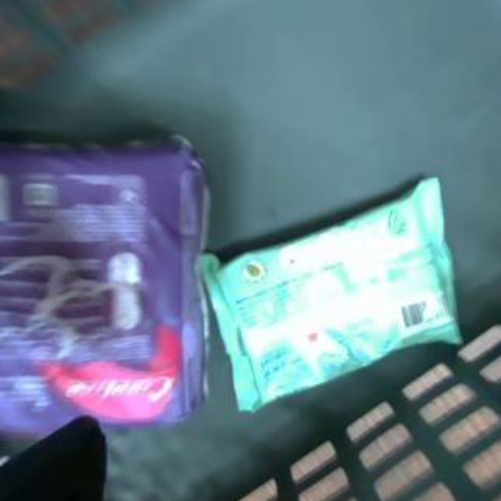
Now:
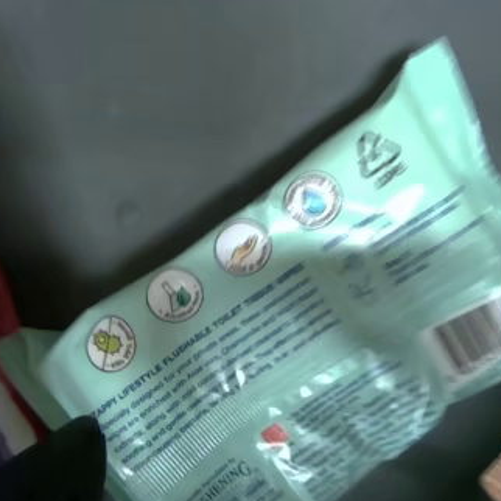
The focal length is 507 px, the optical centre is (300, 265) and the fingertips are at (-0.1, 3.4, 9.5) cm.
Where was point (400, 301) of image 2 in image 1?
[389, 289]
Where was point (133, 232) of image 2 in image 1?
[268, 223]
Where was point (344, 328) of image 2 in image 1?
[360, 295]
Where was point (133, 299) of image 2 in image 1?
[269, 253]
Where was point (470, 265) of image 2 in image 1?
[424, 281]
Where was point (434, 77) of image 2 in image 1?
[430, 194]
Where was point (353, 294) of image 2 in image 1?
[370, 281]
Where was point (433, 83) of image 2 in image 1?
[429, 197]
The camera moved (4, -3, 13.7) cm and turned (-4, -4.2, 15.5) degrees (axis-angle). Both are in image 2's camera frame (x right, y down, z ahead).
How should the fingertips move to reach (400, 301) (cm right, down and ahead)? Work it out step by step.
Match in image 1: (389, 289)
Lens distortion: small
With the camera's turn undone = (389, 289) rotated by (4, 4.2, -15.5) degrees = (426, 224)
Parallax in y = 224 - 301 = -77 px
Pixels from centre = 224 - 265 = -41 px
Depth = (focal length * move down - pixels from centre * move ahead) / parallax = (507 * (-3) - (-41) * 13.7) / (-77) = (-1521 - (-561.7)) / (-77) = -959.3 / (-77) = 12.5 cm
Right of the camera = (x - centre x) * depth / focal length = (400 - 300) * 12.5 / 507 = 2.5 cm
Down from the camera = (y - centre y) * depth / focal length = (301 - 265) * 12.5 / 507 = 0.9 cm
Offset = (right, down, depth) - fingertips = (2.5, 0.9, 12.5) - (-0.1, 3.4, 9.5) = (2.6, -2.5, 3.0) cm
Is that point where the fingertips would close? no
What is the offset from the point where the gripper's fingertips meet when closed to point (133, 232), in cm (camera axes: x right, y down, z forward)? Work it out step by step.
Match in image 1: (268, 223)
Lens distortion: small
With the camera's turn undone = (268, 223) rotated by (4, 4.2, -15.5) degrees = (290, 193)
Parallax in x = 290 - 133 = 157 px
Pixels from centre = 290 - 300 = -10 px
Depth = (focal length * move right - pixels from centre * move ahead) / parallax = (507 * 4 - (-10) * 13.7) / 157 = (2028 - (-137)) / 157 = 2165 / 157 = 13.8 cm
Right of the camera = (x - centre x) * depth / focal length = (133 - 300) * 13.8 / 507 = -4.5 cm
Down from the camera = (y - centre y) * depth / focal length = (232 - 265) * 13.8 / 507 = -0.9 cm
Offset = (right, down, depth) - fingertips = (-4.5, -0.9, 13.8) - (-0.1, 3.4, 9.5) = (-4.4, -4.3, 4.3) cm
Is that point where the fingertips would close? no
